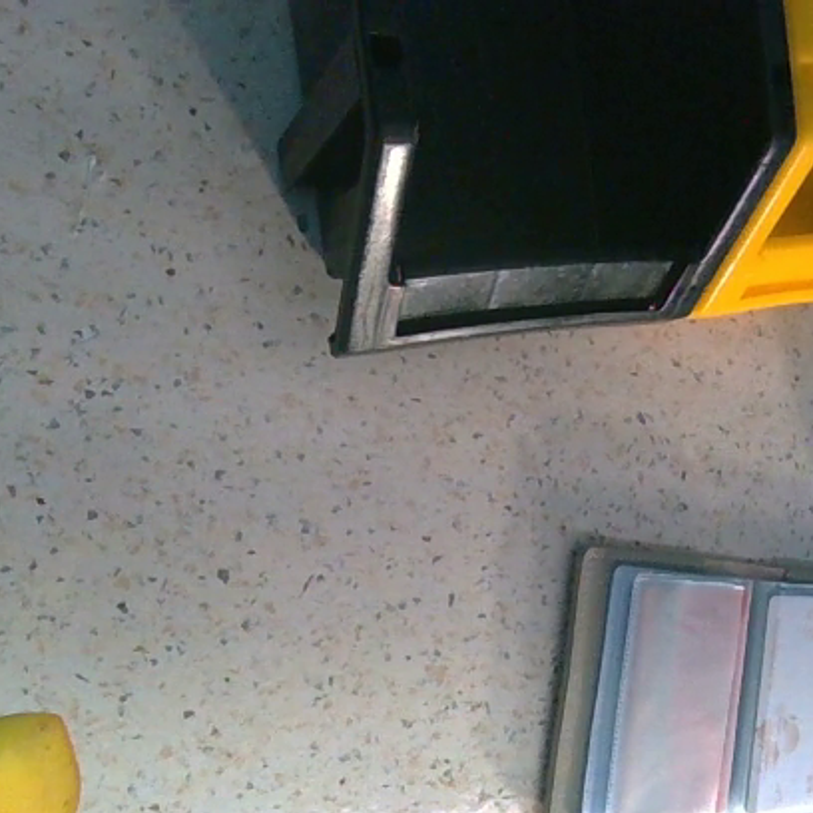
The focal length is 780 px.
1. How should the gripper move laterally to back off from the reddish-pink card located at (680, 688): to the right or to the left?
left
2. Do the gripper's fingertips sit within 40 centimeters of the whitish card located at (800, 702), measured in a straight line?
yes
